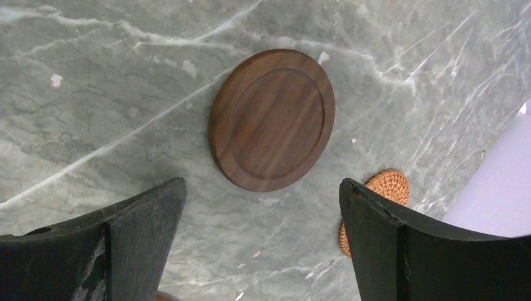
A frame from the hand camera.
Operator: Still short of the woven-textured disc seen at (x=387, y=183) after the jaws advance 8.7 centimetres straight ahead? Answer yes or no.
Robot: No.
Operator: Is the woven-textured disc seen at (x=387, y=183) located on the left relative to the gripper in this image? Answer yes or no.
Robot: No.
